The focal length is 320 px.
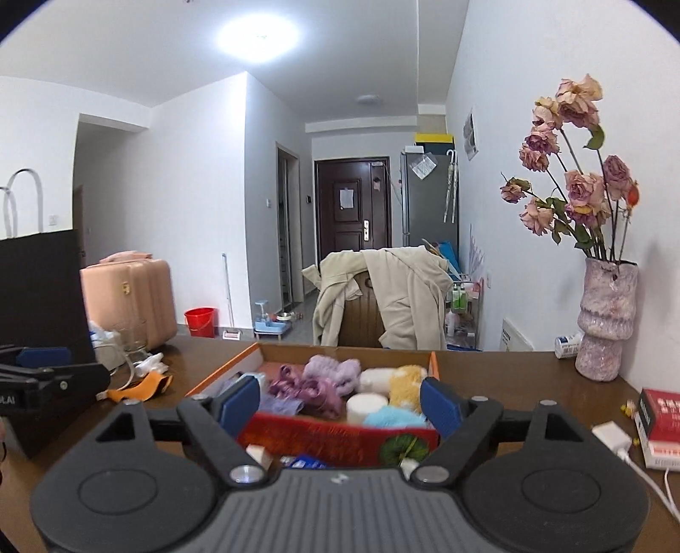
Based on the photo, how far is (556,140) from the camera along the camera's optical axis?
401 mm

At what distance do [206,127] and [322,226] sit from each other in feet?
8.440

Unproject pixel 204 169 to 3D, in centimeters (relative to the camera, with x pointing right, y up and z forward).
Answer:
(-139.1, 138.7, 275.7)

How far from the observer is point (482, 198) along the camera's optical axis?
188.3 centimetres

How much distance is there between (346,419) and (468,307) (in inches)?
68.83

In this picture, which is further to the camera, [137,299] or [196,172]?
[196,172]

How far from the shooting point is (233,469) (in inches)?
2.22

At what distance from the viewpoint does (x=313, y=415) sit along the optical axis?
452 millimetres

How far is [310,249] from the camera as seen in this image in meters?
4.756

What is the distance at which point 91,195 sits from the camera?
3129 millimetres

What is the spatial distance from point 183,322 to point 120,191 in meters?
1.889

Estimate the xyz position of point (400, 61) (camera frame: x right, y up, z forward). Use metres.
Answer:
(0.567, 2.378, 2.347)

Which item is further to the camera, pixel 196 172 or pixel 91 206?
pixel 91 206

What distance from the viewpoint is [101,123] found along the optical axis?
2240 mm

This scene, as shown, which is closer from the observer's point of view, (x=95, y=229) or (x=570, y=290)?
(x=570, y=290)

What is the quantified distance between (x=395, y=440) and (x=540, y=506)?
0.301 meters

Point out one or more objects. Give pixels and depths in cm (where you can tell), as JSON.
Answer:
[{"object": "light blue plush", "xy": [392, 417], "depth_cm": 38.1}, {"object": "red book", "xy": [661, 420]}, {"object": "lilac plush", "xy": [334, 368], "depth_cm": 52.7}, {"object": "white-and-yellow plush", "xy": [407, 383], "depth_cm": 45.3}, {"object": "white round puff", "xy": [367, 403], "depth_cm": 44.0}]

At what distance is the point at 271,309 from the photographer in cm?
353.5
